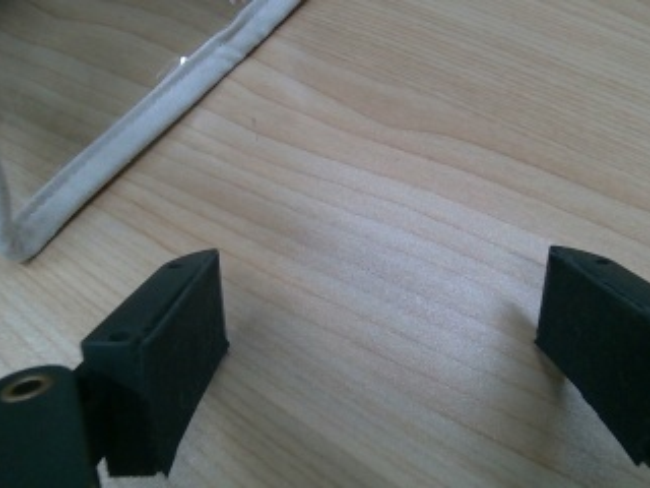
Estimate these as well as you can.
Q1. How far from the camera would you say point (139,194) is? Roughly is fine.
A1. Roughly 13 cm

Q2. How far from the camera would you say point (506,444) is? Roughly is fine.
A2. Roughly 9 cm

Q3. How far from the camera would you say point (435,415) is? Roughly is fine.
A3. Roughly 10 cm

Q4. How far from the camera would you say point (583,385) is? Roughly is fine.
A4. Roughly 8 cm

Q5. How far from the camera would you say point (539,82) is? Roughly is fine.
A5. Roughly 15 cm

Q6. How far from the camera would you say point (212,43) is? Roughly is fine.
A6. Roughly 16 cm

